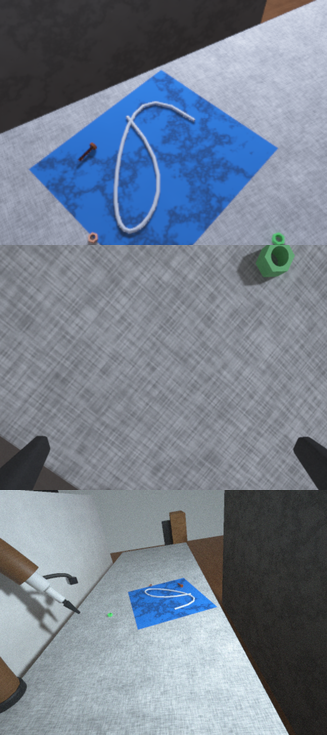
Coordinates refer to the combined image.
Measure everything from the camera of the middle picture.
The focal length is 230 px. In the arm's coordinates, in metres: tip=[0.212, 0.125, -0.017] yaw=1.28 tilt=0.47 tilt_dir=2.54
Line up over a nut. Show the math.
Nut: at (281, 257)
Spot straight below the gripper: (152, 418)
Gap right in the picture ≈ 0.075 m
Gap up in the picture ≈ 0.094 m
Picture right, in the arm's axes = (cos(yaw), sin(yaw)) = (cos(1.28), sin(1.28)) = (0.287, 0.958)
Picture up, in the arm's axes = (-sin(yaw), cos(yaw)) = (-0.958, 0.287)
Move = gap right × picture right + gap up × picture up = 0.075 × (0.287, 0.958) + 0.094 × (-0.958, 0.287) = (-0.069, 0.099) m
Goal = tip + move = (0.212, 0.125) + (-0.069, 0.099) = (0.143, 0.224) m
Length of the move = √((-0.069)² + 0.099²) = 0.121 m
Lined up before moving (within 0.02 m)? 0.121 ≥ 0.02, so no
